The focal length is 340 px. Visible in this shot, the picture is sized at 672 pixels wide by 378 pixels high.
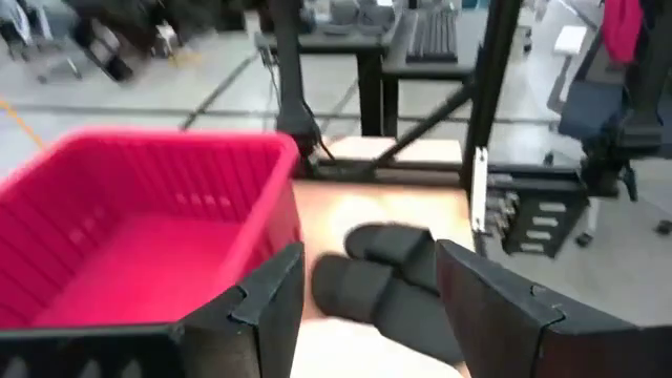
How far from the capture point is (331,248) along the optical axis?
646 millimetres

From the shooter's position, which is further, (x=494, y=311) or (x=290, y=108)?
(x=290, y=108)

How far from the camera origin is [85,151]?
627 millimetres

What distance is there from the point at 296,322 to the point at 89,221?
0.740m

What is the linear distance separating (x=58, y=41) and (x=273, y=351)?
551.4cm

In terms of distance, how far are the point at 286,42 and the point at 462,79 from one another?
0.699m

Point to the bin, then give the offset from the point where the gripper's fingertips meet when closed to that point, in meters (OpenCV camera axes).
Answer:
[158, 210], offset (-0.388, 0.019, 0.597)

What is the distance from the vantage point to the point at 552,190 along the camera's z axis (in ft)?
2.306

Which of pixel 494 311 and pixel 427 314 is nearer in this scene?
pixel 494 311

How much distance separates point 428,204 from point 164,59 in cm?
432.1

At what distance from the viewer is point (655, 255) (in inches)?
61.78

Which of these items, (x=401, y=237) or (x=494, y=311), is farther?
(x=401, y=237)

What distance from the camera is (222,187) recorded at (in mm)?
635

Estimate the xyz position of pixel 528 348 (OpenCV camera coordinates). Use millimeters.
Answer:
(35, 29, 62)

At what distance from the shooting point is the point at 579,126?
1527 mm

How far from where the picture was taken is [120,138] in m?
0.605

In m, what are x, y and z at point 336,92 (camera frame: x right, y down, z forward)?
(-0.020, -0.896, 3.065)

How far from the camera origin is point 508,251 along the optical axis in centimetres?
81.7
